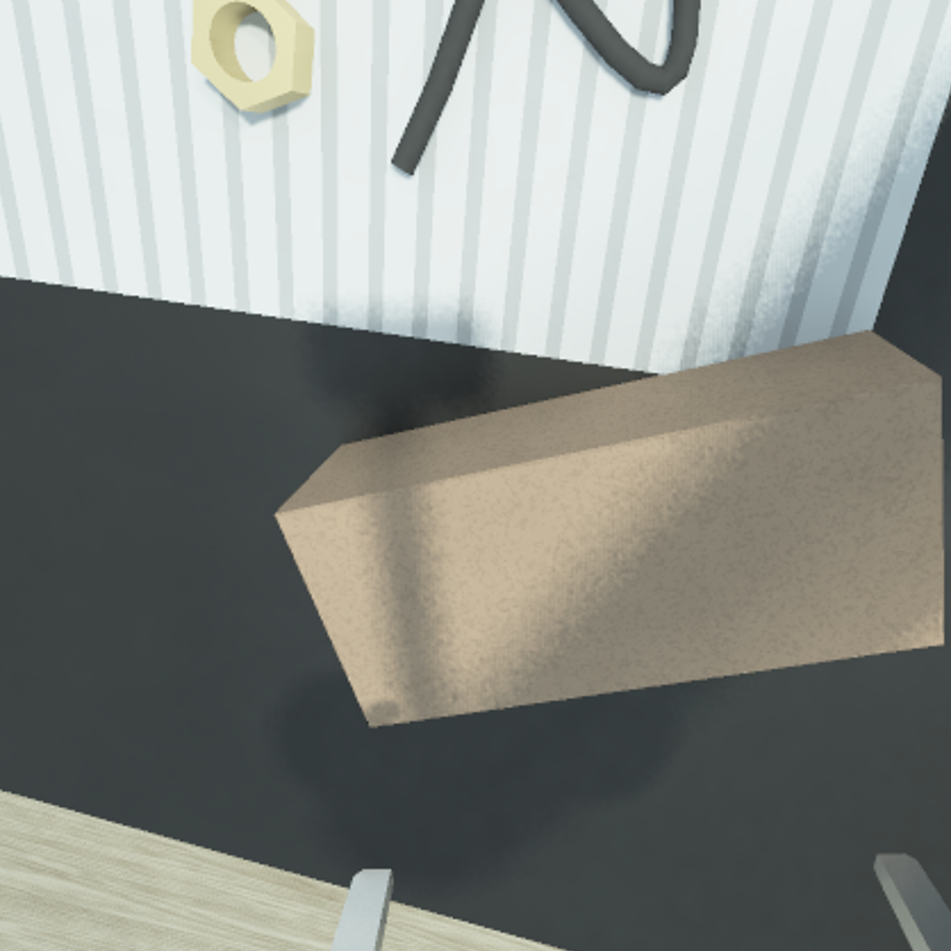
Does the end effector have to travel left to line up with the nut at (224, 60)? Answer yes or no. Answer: Yes
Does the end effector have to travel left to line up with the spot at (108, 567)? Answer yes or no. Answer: Yes
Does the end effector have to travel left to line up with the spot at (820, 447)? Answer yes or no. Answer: No
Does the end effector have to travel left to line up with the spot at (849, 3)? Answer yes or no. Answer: No
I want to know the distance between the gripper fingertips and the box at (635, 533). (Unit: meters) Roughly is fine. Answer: roughly 0.08 m
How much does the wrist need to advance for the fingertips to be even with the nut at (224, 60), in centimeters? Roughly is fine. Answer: About 13 cm along the axis.
